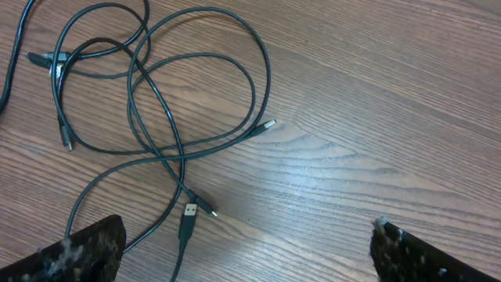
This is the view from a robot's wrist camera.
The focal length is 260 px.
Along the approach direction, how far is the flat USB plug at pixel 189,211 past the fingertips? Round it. 14 centimeters.
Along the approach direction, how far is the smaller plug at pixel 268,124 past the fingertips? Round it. 21 centimeters.
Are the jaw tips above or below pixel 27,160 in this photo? Below.
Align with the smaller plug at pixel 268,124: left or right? Right.
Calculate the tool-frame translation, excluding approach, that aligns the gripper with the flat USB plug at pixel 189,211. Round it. Left 6 centimeters / down 11 centimeters.
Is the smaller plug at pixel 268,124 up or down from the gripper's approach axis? Down.
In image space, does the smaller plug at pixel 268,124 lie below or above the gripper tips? Above.
